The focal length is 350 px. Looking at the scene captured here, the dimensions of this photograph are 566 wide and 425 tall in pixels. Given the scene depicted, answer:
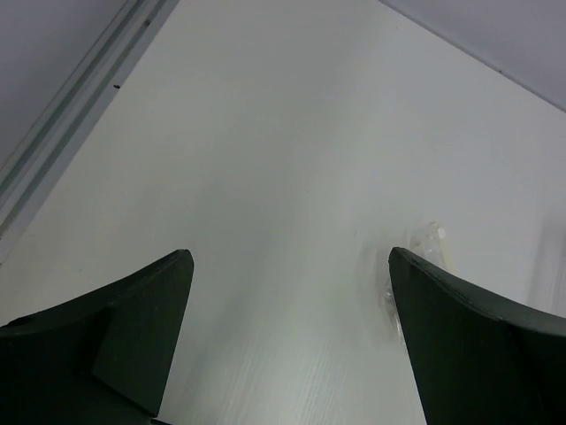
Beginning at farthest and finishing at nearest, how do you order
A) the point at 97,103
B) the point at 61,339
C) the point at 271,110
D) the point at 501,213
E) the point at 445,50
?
the point at 445,50
the point at 501,213
the point at 271,110
the point at 97,103
the point at 61,339

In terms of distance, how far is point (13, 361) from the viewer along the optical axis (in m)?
0.056

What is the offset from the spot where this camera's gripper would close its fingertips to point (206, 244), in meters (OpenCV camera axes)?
(-0.096, 0.018, 0.257)

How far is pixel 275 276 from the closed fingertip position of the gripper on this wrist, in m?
0.276

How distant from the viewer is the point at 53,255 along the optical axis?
1.173 ft

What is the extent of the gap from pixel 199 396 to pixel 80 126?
33.6cm

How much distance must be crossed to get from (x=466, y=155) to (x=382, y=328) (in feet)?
1.064

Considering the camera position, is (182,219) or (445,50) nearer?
(182,219)

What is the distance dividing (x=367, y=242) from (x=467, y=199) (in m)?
0.199

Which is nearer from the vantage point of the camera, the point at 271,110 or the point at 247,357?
the point at 247,357

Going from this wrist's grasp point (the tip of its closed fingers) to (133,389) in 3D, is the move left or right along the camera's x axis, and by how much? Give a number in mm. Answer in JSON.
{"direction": "left", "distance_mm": 44}

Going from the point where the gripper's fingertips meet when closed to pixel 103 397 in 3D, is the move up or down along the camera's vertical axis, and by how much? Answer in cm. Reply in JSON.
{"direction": "down", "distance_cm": 2.5}

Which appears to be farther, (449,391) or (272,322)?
(272,322)

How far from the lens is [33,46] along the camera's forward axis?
36.4cm

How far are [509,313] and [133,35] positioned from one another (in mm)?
529

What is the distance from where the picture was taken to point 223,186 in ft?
1.416

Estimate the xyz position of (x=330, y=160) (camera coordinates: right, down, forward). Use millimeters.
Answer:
(60, -74, 487)

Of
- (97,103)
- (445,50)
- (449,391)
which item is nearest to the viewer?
(449,391)

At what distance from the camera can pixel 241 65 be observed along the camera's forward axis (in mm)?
489

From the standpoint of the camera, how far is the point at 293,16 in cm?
54.2

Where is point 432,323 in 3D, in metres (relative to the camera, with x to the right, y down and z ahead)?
(0.044, 0.034, 0.104)

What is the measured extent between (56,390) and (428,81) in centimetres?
65.0

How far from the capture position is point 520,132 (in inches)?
24.51

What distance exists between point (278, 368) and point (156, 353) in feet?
1.020

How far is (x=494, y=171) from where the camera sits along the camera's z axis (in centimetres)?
57.5

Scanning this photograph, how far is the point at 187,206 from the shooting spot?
1.352 feet

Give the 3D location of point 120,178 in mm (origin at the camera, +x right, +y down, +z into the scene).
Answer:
(-194, -40, 399)
